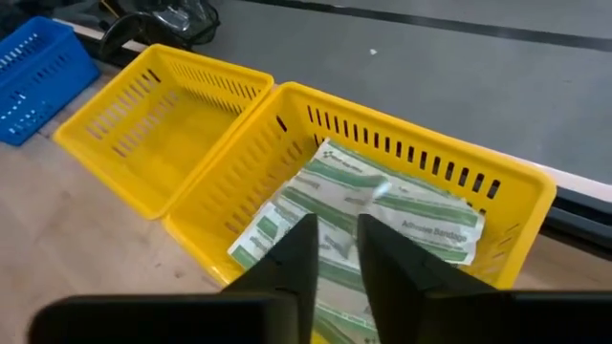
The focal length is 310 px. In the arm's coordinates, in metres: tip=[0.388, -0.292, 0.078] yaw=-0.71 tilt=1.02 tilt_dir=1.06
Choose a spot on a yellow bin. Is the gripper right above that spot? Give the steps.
Yellow bin: pixel (521, 191)
Where the gripper would land: (374, 285)
Gap right in the image ≈ 0.072 m
Gap up in the image ≈ 0.021 m
Image right, in the arm's axes = (cos(yaw), sin(yaw)) = (cos(-0.71), sin(-0.71)) = (0.758, -0.652)
Image up, in the arm's axes = (-sin(yaw), cos(yaw)) = (0.652, 0.758)
Move = gap right × image right + gap up × image up = 0.072 × (0.758, -0.652) + 0.021 × (0.652, 0.758) = (0.068, -0.031) m
Target = tip + move = (0.388, -0.292) + (0.068, -0.031) = (0.456, -0.323) m
Distance to move = √(0.068² + (-0.031)²) = 0.075 m
Lined up (within 0.02 m)? 0.075 ≥ 0.02, so no
